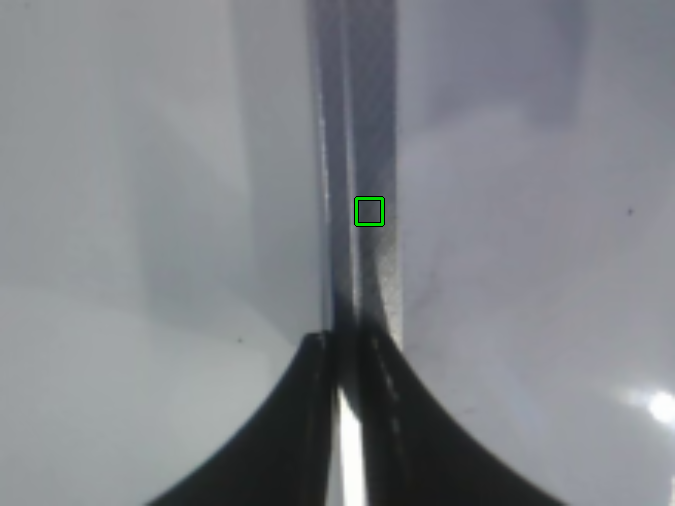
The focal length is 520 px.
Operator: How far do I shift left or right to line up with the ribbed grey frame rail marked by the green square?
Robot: Right by 5 mm.
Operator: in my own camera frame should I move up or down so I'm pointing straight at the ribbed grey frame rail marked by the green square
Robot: Up.
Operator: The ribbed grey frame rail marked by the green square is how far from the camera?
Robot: 120 mm.
